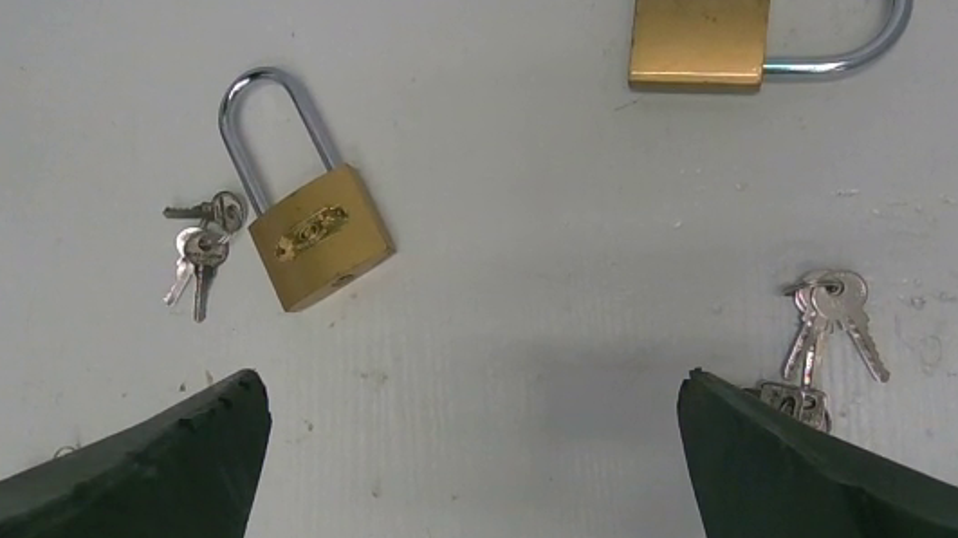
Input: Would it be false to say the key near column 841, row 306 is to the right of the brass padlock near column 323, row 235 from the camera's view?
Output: no
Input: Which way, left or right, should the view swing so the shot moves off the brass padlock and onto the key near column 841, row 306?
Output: right
